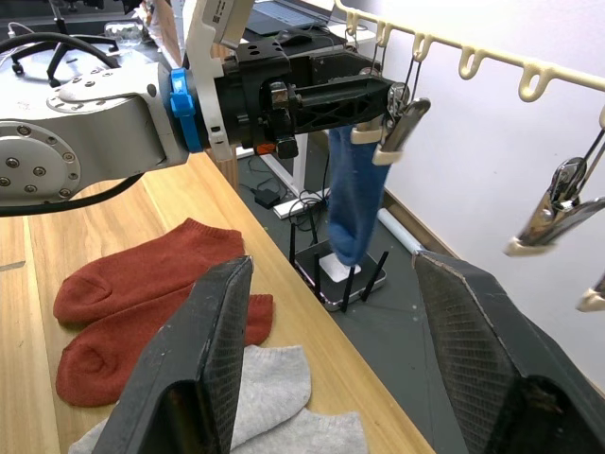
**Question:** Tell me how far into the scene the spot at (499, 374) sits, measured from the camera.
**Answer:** Its depth is about 62 millimetres.

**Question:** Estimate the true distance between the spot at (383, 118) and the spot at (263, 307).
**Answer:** About 216 millimetres apart.

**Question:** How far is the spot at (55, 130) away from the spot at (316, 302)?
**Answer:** Around 273 millimetres, point to point.

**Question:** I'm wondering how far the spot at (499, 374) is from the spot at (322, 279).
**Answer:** Around 1208 millimetres, point to point.

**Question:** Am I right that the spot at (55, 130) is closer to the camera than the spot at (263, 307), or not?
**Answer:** yes

